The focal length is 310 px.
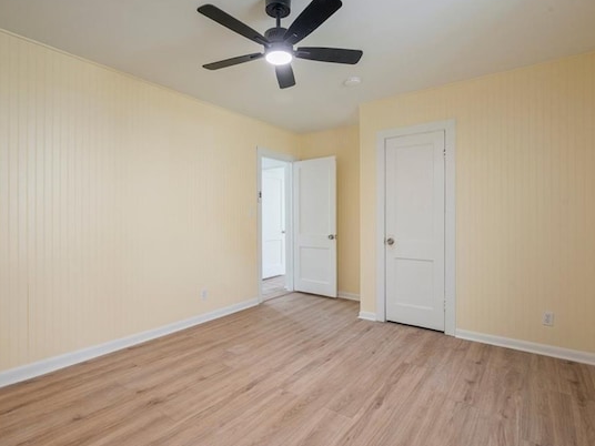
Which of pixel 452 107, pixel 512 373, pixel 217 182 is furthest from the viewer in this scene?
pixel 217 182

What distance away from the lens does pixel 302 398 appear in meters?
2.19

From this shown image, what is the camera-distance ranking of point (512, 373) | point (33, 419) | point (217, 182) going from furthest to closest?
point (217, 182) → point (512, 373) → point (33, 419)

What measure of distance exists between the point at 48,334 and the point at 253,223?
8.38 feet

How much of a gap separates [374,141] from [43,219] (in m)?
3.37

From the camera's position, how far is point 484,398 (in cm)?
220

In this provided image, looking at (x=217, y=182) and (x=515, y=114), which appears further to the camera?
(x=217, y=182)

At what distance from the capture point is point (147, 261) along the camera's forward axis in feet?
10.6

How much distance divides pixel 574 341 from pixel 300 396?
2.43 m

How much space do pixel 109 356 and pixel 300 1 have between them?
10.6 ft

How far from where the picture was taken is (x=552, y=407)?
210 centimetres

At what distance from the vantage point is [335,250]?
4.78m

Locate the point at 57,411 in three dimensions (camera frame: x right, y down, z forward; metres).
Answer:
(-1.57, 1.23, 2.05)

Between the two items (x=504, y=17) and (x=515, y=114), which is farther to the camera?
(x=515, y=114)

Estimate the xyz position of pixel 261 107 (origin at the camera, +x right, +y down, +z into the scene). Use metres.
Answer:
(-0.45, -1.45, 3.91)

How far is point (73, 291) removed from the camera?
8.83 feet

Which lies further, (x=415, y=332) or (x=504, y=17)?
(x=415, y=332)

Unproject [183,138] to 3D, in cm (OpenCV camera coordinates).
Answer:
(-129, -97, 354)

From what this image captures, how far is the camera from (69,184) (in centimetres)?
266

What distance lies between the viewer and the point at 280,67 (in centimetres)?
225

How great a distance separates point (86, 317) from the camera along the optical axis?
2.77 meters

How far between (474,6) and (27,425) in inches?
151

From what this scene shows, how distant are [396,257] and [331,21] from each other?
8.25ft
